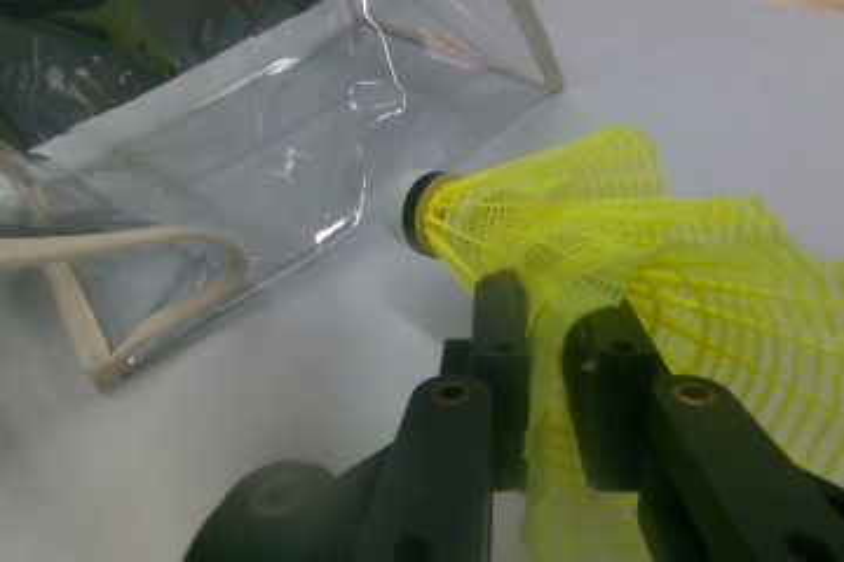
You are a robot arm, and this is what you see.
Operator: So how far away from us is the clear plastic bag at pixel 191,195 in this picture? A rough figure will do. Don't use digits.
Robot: Twenty-seven centimetres.
